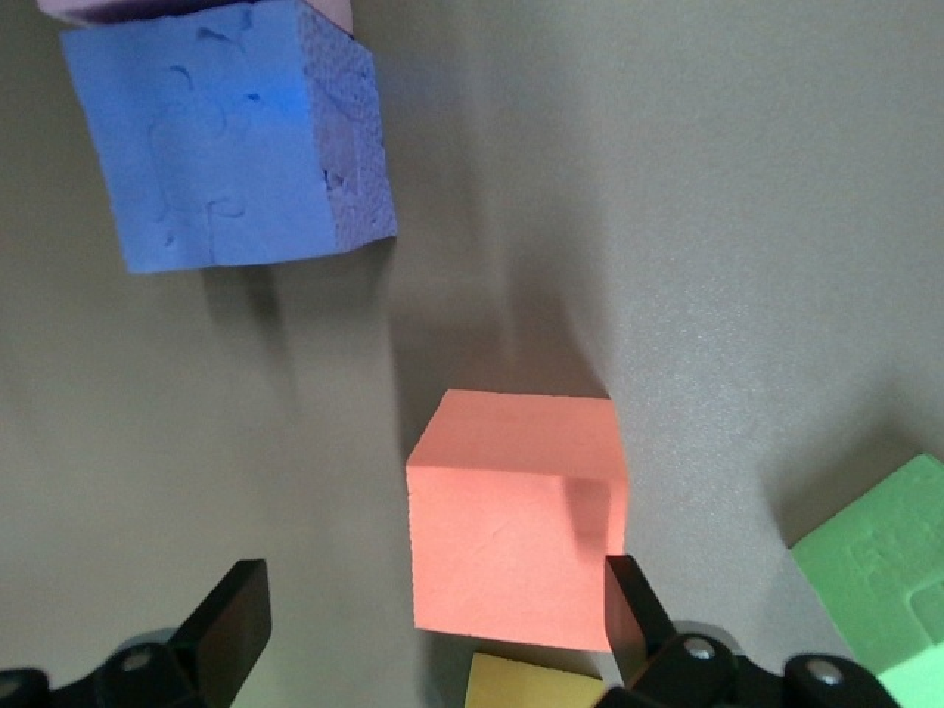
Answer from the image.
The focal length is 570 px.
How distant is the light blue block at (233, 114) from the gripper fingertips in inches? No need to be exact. Close to 5 inches.
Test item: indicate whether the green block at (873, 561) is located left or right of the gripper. I'm going with right.
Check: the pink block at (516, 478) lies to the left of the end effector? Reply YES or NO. NO
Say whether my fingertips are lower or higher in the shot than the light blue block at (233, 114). The fingertips are lower in the shot.
